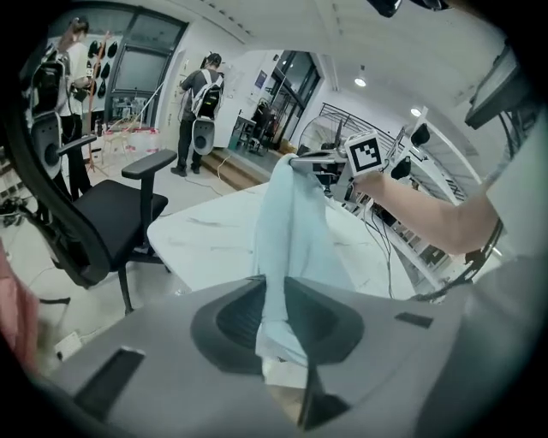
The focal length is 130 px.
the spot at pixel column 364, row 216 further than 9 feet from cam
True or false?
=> false
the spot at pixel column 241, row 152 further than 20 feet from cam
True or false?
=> false
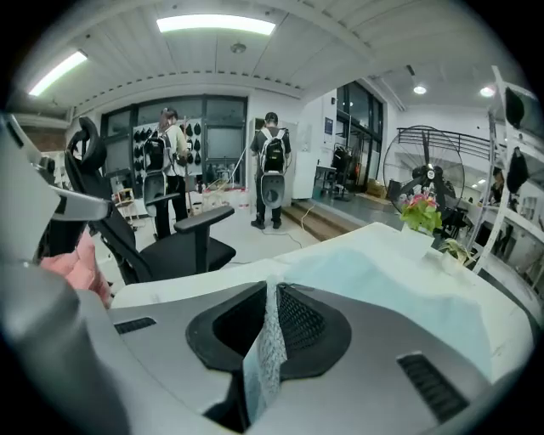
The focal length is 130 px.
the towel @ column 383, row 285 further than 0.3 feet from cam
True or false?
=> true
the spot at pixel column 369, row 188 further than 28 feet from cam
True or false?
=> false
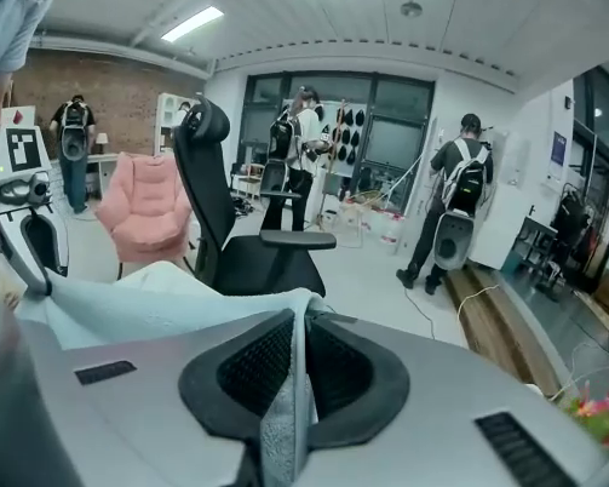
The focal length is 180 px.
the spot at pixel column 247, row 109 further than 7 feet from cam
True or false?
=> true
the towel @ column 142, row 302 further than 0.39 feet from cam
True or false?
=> true
